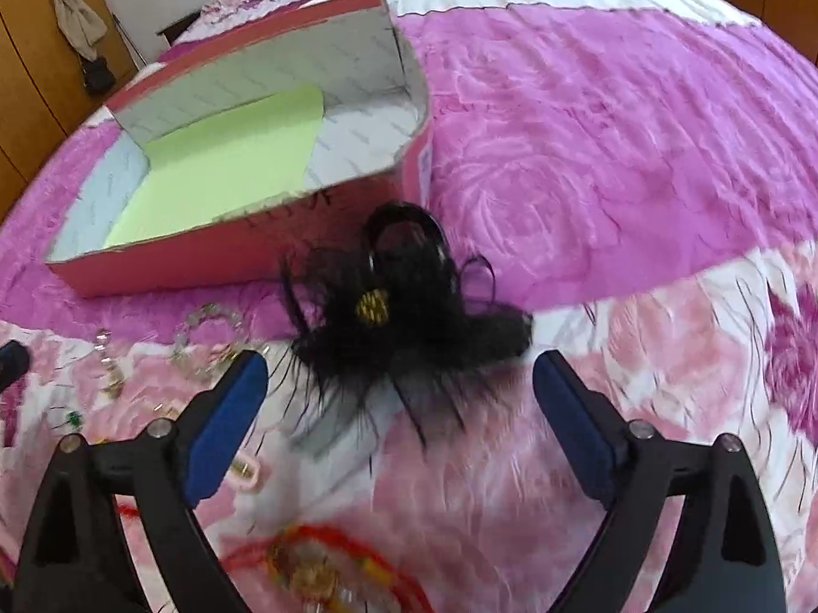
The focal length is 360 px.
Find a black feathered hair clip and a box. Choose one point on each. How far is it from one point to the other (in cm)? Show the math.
Black feathered hair clip: at (396, 319), depth ≈ 11.5 cm
Box: at (143, 226), depth ≈ 23.4 cm
Offset across the image ≈ 20.5 cm
Depth offset = 23.4 - 11.5 = 11.9 cm
Total distance = sqrt(offset across the image^2 + depth offset^2) = sqrt(20.5^2 + 11.9^2) = 23.7 cm
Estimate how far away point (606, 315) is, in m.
0.125
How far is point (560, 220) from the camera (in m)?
0.154
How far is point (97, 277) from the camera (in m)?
0.171
